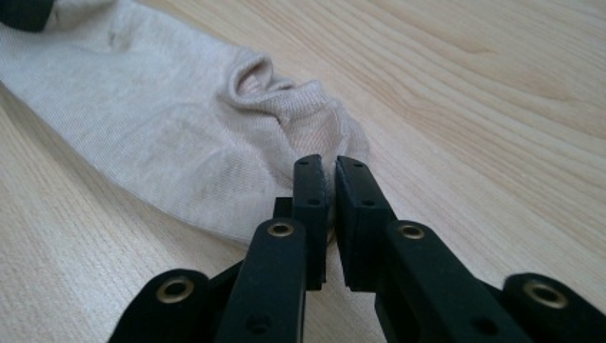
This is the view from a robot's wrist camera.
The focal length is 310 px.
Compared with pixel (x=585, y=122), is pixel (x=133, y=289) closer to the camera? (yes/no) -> Yes
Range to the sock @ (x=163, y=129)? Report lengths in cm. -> 12.6
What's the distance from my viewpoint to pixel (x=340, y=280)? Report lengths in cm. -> 11.2
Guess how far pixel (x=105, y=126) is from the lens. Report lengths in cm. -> 12.9
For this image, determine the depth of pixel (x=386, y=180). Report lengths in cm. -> 13.6
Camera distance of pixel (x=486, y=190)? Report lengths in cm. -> 13.6
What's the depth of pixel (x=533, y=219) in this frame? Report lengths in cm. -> 13.0
